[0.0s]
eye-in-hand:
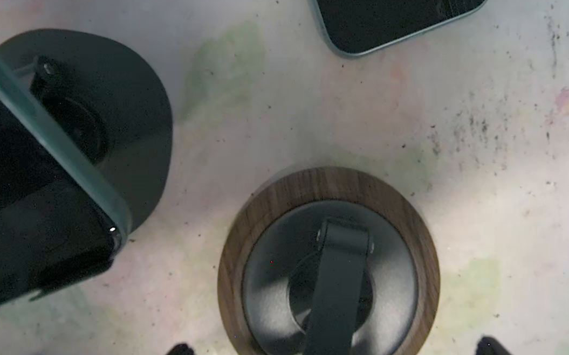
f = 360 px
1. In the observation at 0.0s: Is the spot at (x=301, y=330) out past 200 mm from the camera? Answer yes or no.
no
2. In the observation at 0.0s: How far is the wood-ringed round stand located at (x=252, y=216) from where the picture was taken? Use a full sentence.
The z-distance from the camera to the wood-ringed round stand located at (x=252, y=216) is 155 mm.
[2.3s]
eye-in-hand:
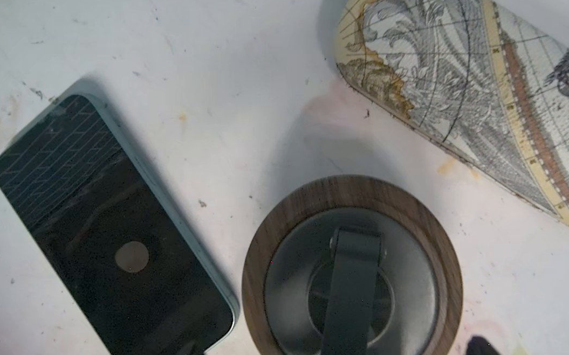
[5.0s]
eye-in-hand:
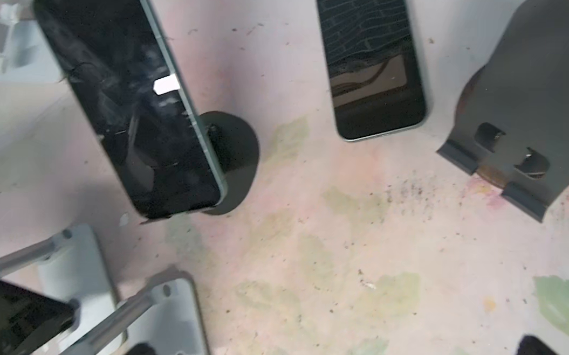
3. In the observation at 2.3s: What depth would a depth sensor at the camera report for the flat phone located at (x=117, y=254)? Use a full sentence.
Relative to the camera, the flat phone located at (x=117, y=254) sits at a depth of 218 mm.
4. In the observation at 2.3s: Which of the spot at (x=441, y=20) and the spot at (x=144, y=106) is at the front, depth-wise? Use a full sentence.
Checking the spot at (x=441, y=20) against the spot at (x=144, y=106), the one with less depth is the spot at (x=441, y=20).
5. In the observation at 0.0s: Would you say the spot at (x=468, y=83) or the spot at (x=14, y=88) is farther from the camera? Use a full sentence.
For the spot at (x=468, y=83) versus the spot at (x=14, y=88), the deeper object is the spot at (x=468, y=83).
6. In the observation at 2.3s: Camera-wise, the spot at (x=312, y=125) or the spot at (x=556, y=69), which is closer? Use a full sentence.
Between the spot at (x=312, y=125) and the spot at (x=556, y=69), the lens is nearest to the spot at (x=556, y=69).
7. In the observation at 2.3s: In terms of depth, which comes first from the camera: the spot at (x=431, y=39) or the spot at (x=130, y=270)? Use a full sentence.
Weighing the spot at (x=431, y=39) against the spot at (x=130, y=270) for camera distance, the nearer is the spot at (x=431, y=39).
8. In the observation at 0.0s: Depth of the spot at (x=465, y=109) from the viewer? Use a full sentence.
The distance from the camera to the spot at (x=465, y=109) is 148 mm.
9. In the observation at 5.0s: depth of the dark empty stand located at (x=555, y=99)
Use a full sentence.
The dark empty stand located at (x=555, y=99) appears at a camera distance of 168 mm.
